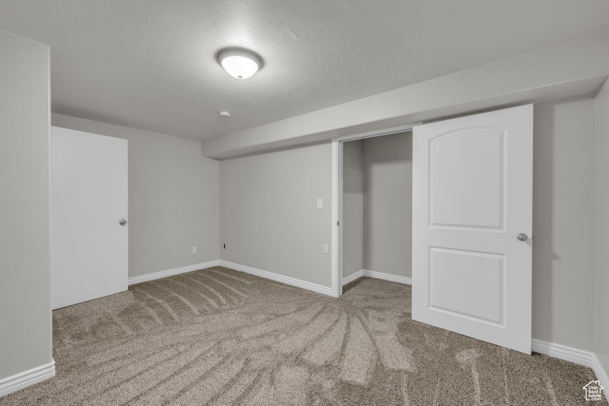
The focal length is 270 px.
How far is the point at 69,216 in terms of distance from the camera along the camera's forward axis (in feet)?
9.97

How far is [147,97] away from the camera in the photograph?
106 inches

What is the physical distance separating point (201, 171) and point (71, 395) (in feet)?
11.7

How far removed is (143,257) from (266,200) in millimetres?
2017

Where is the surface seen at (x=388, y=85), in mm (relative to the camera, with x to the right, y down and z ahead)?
(762, -1061, 2428)

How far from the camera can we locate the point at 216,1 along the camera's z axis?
142 cm

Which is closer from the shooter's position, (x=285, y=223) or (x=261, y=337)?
(x=261, y=337)

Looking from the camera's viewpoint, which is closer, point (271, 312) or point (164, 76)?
point (164, 76)

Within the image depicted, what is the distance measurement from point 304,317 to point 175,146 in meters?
3.38

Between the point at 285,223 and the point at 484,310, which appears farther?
the point at 285,223

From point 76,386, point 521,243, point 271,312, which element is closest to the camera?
point 76,386

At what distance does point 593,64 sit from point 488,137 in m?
0.70

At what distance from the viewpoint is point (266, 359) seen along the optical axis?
2.03 meters

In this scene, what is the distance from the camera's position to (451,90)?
2203 millimetres

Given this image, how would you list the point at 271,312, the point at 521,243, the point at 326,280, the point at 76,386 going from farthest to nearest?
the point at 326,280
the point at 271,312
the point at 521,243
the point at 76,386

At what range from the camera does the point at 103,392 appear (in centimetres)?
168

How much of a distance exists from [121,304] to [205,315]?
1.10 m

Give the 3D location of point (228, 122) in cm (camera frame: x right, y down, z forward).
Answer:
(-101, -107, 356)

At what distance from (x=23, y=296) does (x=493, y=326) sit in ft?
11.3

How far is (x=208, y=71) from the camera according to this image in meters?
2.18

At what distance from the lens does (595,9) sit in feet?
4.80

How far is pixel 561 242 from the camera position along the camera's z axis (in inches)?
80.6

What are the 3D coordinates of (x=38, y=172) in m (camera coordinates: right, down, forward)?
(-1.77, -0.21, 1.79)
